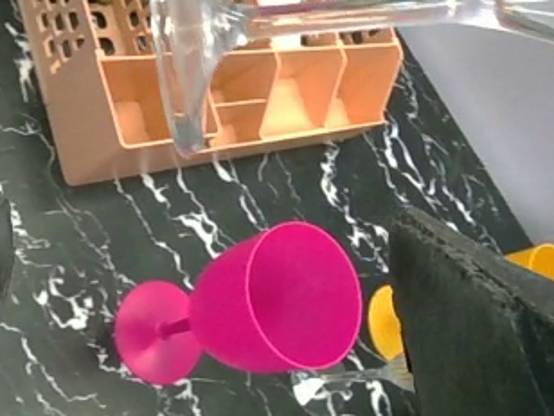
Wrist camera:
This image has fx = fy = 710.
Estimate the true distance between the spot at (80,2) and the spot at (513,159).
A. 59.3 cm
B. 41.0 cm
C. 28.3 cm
A.
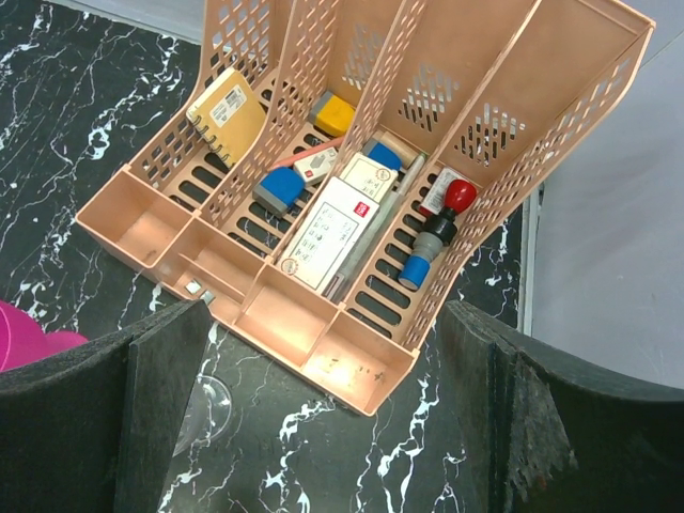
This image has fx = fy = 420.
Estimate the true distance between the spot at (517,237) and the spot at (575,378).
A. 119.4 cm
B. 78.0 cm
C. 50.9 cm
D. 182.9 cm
C.
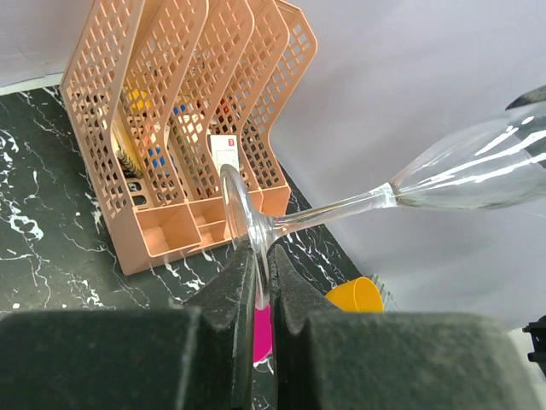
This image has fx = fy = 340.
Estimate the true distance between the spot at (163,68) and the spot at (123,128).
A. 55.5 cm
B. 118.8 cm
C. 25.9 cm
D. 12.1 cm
D.
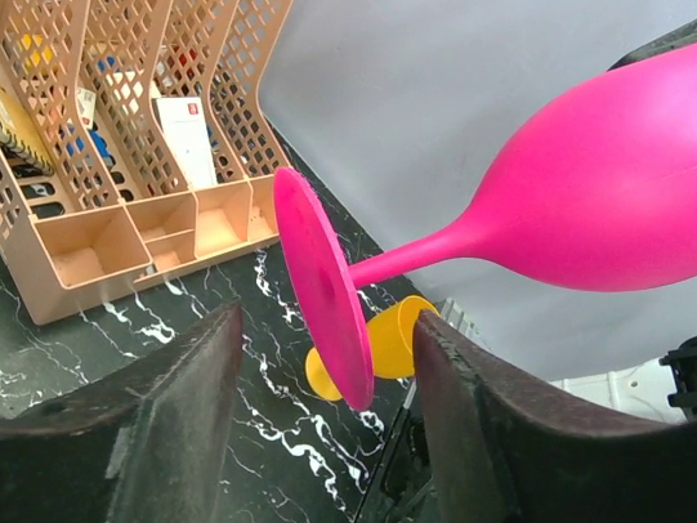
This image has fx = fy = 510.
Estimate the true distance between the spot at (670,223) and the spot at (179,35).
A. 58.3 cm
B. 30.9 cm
A.
